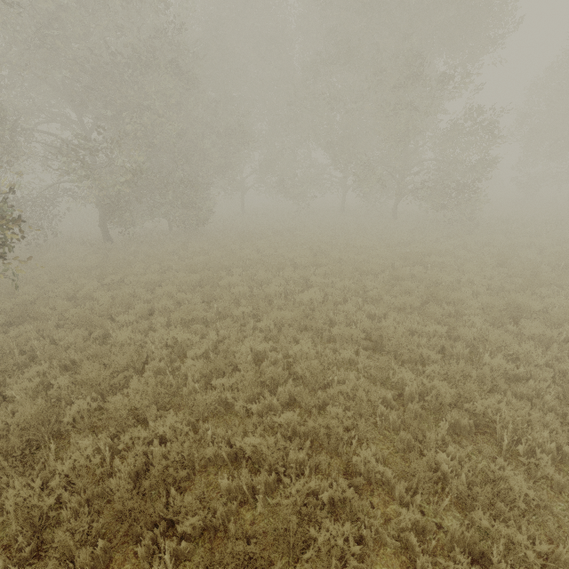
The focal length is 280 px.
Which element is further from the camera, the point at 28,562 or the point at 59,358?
the point at 59,358

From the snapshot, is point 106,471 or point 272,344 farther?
point 272,344

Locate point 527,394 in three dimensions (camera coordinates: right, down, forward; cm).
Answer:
(422, 190, 493)

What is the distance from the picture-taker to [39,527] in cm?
358

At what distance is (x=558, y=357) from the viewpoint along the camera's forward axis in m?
5.83

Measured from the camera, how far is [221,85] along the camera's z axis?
20.5 m

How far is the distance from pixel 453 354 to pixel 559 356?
2030 millimetres

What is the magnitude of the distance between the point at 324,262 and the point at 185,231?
42.5 feet

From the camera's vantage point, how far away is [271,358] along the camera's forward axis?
623 cm

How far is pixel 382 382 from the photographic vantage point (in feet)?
18.9

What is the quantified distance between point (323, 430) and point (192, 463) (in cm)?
201

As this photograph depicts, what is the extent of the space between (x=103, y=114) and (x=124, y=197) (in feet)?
13.8

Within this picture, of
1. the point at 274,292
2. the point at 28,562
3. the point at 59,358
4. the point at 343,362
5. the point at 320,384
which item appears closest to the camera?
the point at 28,562

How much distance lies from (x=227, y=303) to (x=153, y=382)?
4.01 m

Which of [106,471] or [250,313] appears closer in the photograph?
[106,471]

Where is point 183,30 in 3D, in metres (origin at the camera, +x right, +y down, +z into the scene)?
(-4.15, -10.45, 11.71)

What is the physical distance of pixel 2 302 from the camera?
10.2 meters

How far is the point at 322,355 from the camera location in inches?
262

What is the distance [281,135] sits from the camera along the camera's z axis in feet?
78.0

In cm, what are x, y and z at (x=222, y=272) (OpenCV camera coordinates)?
(-247, -48, 1138)

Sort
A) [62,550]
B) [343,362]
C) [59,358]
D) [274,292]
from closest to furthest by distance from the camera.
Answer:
1. [62,550]
2. [343,362]
3. [59,358]
4. [274,292]

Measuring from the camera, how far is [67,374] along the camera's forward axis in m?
6.36
